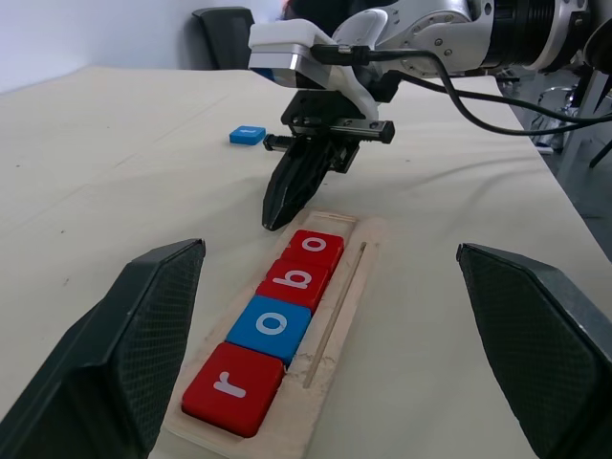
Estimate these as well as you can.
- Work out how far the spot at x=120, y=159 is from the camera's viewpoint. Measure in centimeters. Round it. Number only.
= 39
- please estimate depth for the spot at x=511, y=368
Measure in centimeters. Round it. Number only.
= 8
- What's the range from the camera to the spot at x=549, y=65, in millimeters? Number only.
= 280
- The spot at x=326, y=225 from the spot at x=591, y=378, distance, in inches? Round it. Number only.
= 8
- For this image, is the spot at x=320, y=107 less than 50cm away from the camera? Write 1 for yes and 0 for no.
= 1
